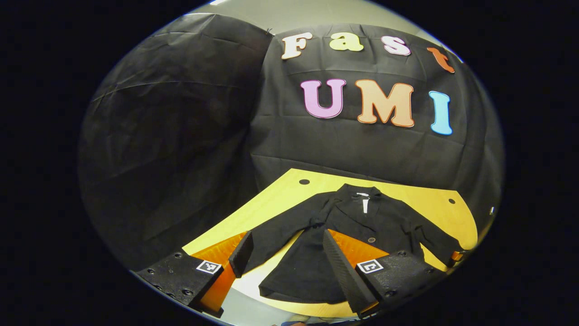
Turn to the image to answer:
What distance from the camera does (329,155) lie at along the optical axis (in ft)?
2.90

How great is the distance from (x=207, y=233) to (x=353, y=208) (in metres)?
0.47

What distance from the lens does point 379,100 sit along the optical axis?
1.962 ft

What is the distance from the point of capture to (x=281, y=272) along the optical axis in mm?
225

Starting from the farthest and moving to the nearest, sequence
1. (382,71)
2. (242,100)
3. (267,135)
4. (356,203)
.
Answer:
(267,135)
(242,100)
(382,71)
(356,203)

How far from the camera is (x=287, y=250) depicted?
291 mm

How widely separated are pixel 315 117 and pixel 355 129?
270 mm

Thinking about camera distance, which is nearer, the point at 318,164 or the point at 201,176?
the point at 201,176

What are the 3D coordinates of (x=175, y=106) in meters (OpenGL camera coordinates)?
(-0.513, 0.299, -0.441)

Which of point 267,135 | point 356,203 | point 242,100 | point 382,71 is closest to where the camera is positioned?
point 356,203

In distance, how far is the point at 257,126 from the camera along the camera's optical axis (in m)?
1.03

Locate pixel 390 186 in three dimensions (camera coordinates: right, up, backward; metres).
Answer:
(0.486, -0.119, -0.561)

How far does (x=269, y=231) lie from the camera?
1.172 ft

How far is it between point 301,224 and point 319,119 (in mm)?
718

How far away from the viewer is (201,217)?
66.9 cm

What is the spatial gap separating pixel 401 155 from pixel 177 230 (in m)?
1.28

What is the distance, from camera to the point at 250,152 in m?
1.09

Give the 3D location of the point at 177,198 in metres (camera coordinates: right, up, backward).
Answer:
(-0.547, -0.191, -0.525)

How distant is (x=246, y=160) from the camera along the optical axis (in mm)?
1067

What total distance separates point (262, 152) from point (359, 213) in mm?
851

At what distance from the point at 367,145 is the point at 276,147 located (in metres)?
0.63

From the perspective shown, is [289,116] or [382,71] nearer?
[382,71]

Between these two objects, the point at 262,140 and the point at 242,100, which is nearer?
the point at 242,100
